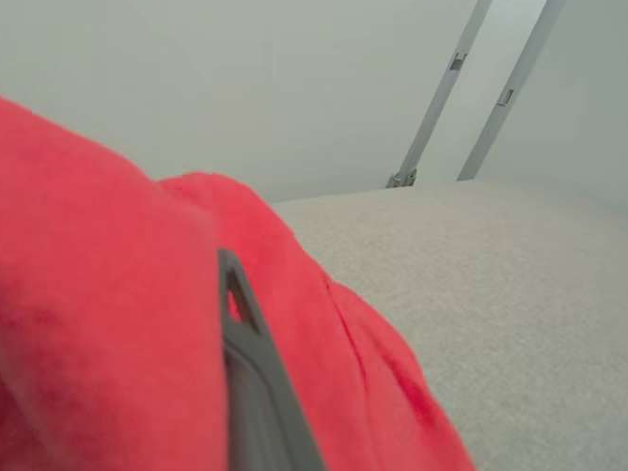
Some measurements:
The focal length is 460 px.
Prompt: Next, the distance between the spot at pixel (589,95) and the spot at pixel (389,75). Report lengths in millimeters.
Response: 383 mm.

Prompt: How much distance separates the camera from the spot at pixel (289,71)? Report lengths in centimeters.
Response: 72.2 cm.

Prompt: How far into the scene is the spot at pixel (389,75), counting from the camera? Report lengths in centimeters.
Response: 92.7 cm.

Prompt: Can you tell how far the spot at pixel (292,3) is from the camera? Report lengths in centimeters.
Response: 65.5 cm.

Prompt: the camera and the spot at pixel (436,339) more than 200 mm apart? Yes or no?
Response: Yes.

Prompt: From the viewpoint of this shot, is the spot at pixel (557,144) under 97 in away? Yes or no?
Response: Yes.

